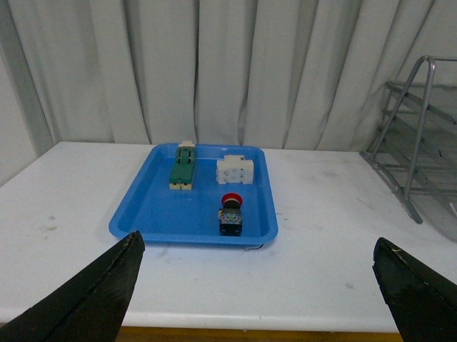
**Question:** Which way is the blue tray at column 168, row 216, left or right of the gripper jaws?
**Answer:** Left

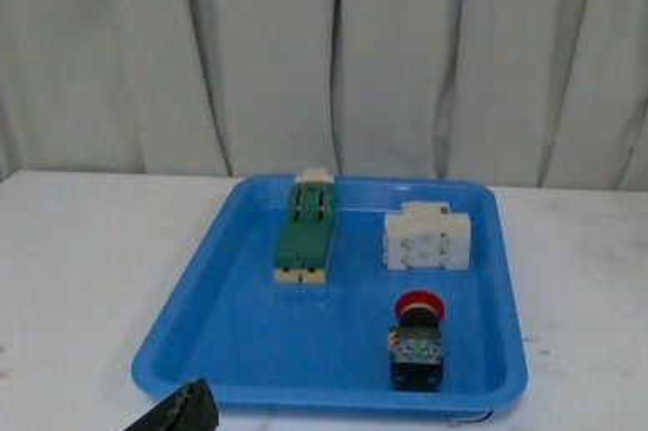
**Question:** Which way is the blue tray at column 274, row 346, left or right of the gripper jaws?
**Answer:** Left

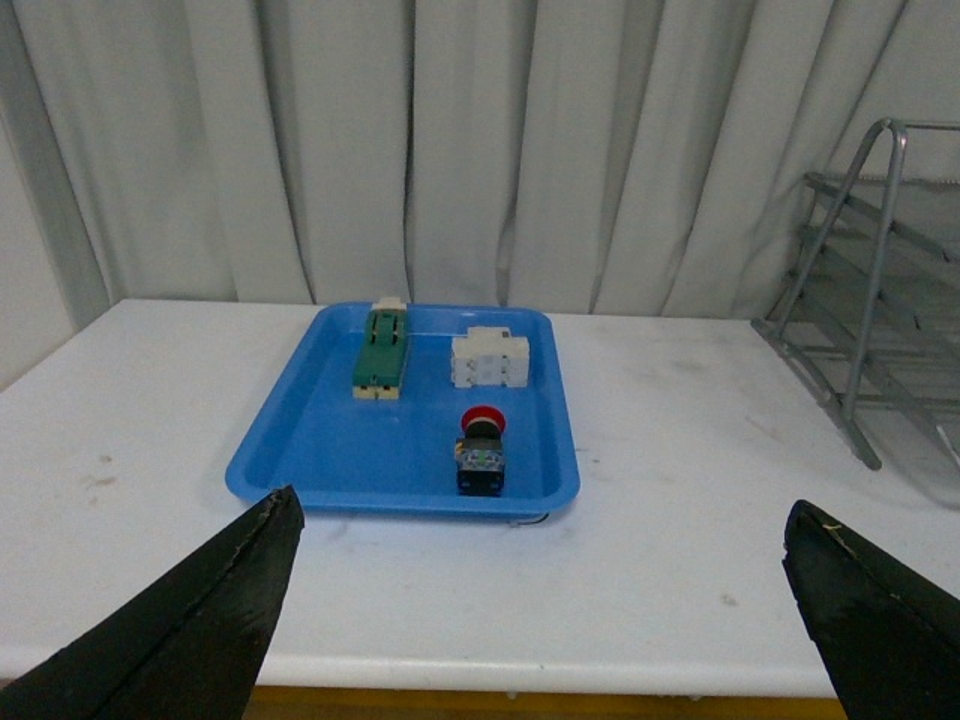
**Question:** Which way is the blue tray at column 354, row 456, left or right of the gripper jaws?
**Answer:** Left

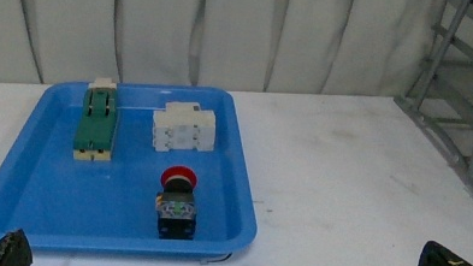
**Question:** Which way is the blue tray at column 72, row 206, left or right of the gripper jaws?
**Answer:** Left

